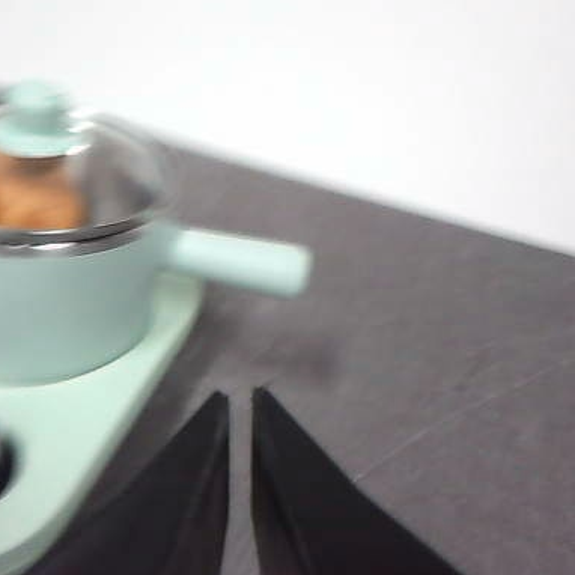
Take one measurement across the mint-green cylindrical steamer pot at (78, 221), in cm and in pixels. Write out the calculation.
Real size: about 15.1 cm
Edges: (33, 84), (122, 353)
Apparent size = sqrt((122 - 33)^2 + (353 - 84)^2) = 283 px
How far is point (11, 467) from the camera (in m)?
0.307
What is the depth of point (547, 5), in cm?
63.3
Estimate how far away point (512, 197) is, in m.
0.721
